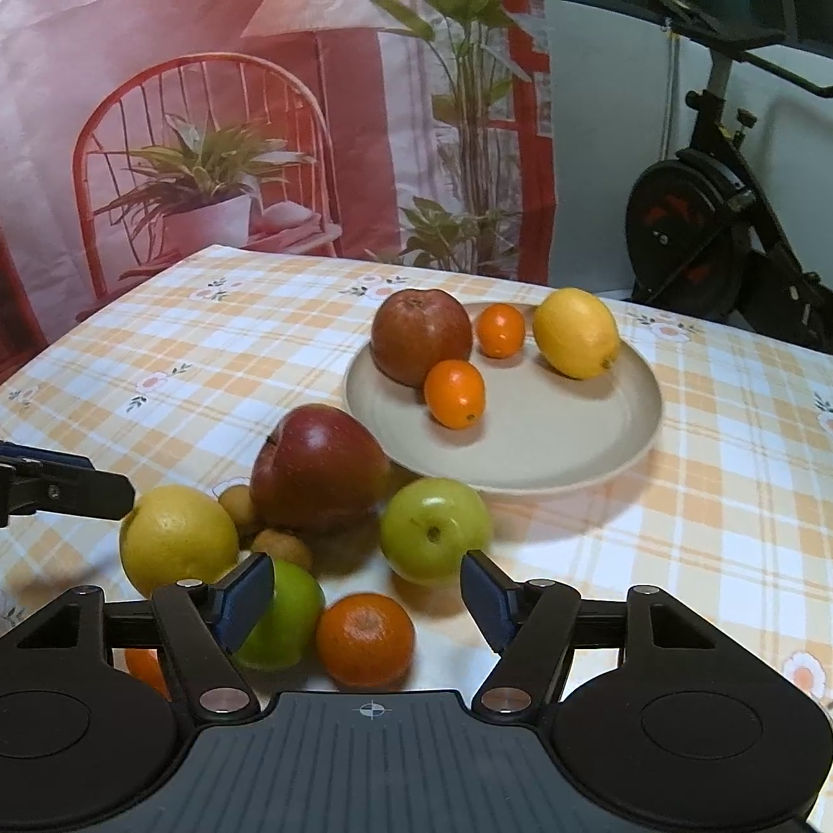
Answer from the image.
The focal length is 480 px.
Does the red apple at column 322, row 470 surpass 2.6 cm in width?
yes

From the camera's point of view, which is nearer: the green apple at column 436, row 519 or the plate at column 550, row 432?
the green apple

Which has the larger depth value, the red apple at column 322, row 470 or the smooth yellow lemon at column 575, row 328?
the smooth yellow lemon

